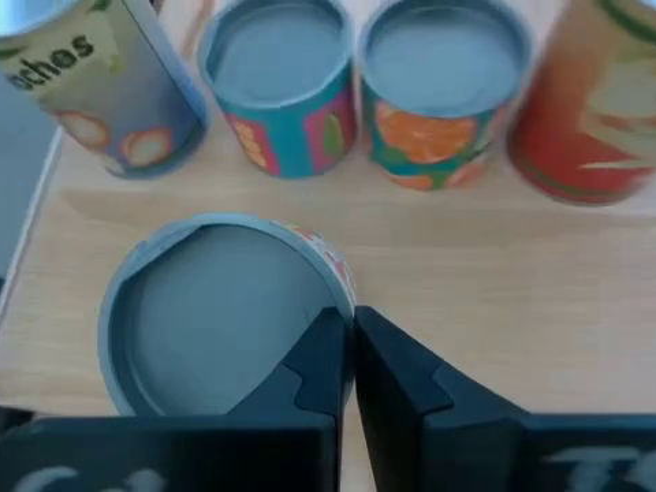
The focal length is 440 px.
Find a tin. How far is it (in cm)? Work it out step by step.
Position in the image: (276, 41)
Opposite edges: (212, 91), (351, 85)
Span in pixels = √((351 − 212)² + (91 − 85)²) = 139 px
Physical span ≈ 5.5 cm
Distance from the camera = focal length × physical span ÷ span in pixels = 440 × 5.5 ÷ 139 = 17.4 cm
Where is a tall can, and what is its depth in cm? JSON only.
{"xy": [637, 77], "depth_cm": 12.9}
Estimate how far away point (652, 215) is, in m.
0.193
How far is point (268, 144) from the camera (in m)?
0.191
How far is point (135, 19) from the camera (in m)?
0.165
